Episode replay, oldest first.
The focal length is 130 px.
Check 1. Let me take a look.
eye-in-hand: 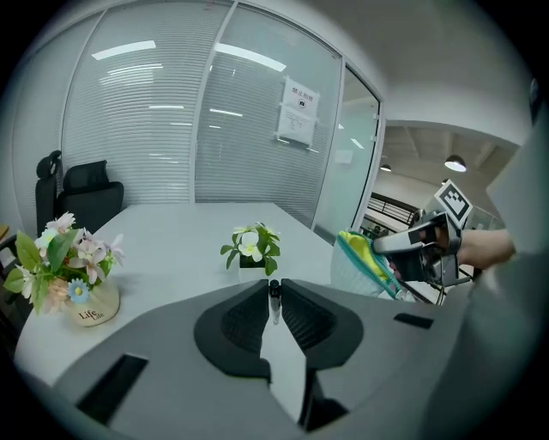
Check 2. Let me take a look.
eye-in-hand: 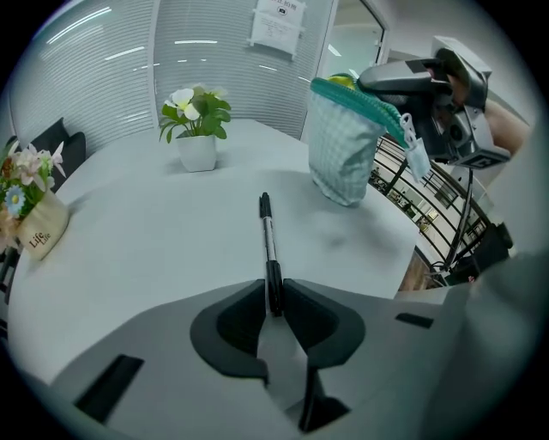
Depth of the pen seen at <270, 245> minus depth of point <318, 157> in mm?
-49

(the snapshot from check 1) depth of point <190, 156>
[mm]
649

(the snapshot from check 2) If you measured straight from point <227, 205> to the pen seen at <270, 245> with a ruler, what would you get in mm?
85

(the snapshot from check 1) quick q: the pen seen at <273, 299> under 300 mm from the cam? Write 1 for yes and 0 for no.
1

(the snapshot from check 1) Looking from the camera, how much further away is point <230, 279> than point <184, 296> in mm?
76

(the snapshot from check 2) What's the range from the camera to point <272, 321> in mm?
88

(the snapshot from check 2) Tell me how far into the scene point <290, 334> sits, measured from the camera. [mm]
81

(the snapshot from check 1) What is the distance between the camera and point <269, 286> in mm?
109

